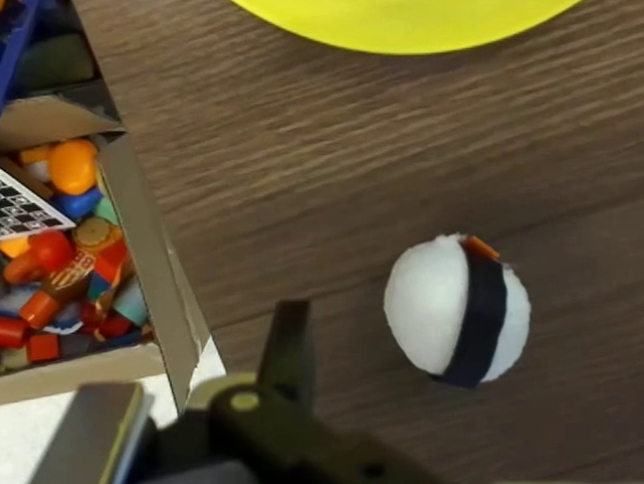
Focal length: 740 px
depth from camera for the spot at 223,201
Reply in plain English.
The estimated depth of the spot at 223,201 from the camera is 0.245 m.
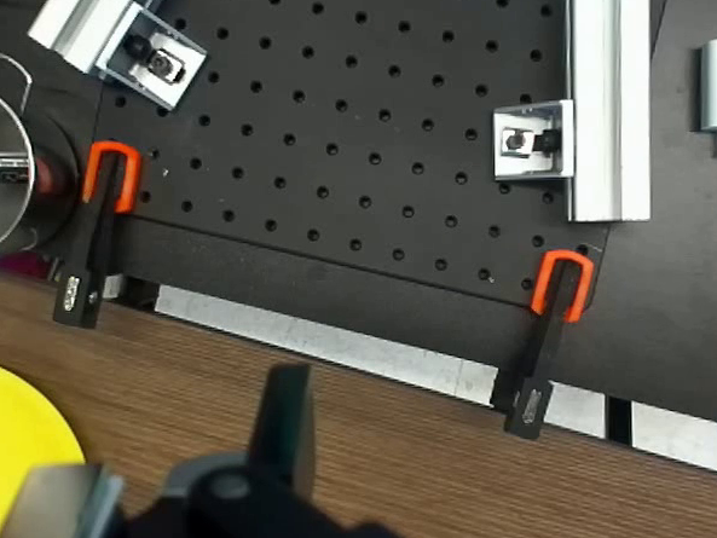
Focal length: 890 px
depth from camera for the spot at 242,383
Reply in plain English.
The estimated depth of the spot at 242,383 from the camera is 0.561 m.
